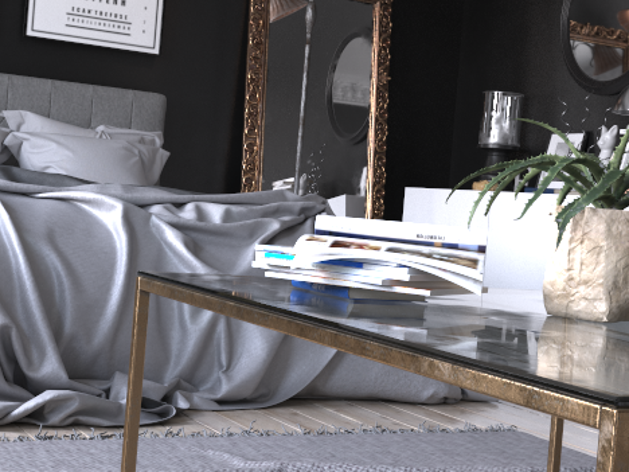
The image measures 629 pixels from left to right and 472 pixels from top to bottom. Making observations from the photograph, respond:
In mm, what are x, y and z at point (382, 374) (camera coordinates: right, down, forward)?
(256, 519, 4463)

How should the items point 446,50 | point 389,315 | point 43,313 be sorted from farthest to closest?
point 446,50, point 43,313, point 389,315

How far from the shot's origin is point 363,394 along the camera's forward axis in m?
4.47

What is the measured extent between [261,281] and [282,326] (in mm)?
580

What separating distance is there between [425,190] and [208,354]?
3081mm

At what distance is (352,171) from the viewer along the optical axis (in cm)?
757

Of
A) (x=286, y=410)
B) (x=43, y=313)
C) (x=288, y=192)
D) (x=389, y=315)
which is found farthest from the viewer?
(x=288, y=192)

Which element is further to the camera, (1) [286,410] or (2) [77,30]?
(2) [77,30]

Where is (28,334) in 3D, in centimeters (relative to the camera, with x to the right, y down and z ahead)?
(-91, 31, 390)

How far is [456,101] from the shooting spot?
26.4 ft

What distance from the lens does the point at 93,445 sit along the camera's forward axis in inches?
133

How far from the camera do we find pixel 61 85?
6.72 meters

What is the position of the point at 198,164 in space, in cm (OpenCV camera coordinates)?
(-69, -43, 726)

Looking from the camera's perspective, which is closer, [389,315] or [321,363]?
[389,315]

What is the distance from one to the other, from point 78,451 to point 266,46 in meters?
4.39

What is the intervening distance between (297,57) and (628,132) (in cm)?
554

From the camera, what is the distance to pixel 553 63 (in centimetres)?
709

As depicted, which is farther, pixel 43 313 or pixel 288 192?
pixel 288 192

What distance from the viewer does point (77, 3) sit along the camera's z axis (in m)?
6.84

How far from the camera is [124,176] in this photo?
246 inches

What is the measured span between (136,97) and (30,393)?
10.9 feet

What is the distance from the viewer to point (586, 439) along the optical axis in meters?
4.05

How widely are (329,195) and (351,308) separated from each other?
18.5 feet
